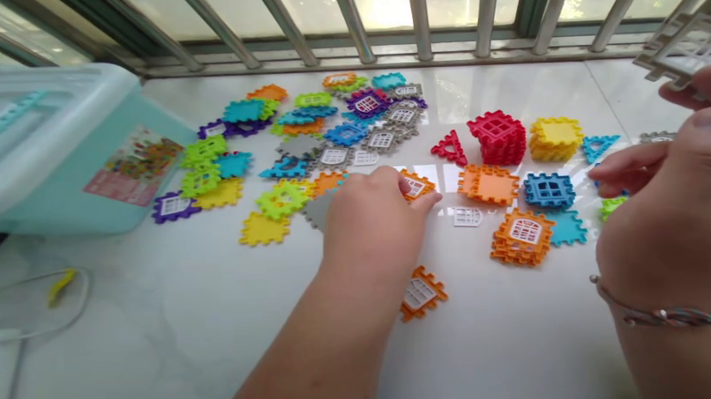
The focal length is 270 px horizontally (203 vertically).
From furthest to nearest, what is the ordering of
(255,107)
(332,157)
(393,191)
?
(255,107), (332,157), (393,191)

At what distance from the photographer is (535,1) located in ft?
1.110

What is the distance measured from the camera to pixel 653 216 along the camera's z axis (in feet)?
0.286

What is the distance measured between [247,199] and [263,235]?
69mm

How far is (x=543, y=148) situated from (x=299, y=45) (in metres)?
0.433

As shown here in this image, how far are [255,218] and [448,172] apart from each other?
0.241 metres

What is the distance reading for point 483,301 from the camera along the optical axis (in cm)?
25.8

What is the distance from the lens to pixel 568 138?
25.5 centimetres

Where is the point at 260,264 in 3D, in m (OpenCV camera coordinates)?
(-0.093, 0.091, 0.353)

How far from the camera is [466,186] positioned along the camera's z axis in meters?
0.293

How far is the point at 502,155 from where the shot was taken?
0.284m

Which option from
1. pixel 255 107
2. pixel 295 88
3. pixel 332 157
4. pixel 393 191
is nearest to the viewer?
pixel 393 191

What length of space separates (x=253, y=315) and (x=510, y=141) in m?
0.354

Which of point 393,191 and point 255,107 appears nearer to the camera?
point 393,191

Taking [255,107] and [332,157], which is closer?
[332,157]

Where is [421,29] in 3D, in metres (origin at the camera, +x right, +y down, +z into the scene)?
(0.096, -0.343, 0.386)

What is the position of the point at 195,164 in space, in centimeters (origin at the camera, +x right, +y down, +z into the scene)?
(-19.5, -6.3, 44.4)

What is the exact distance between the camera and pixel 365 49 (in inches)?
17.67

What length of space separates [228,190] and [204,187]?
32 millimetres

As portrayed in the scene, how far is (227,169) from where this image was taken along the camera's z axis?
0.427 metres

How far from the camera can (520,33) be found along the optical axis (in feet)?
1.298

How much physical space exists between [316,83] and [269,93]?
78mm
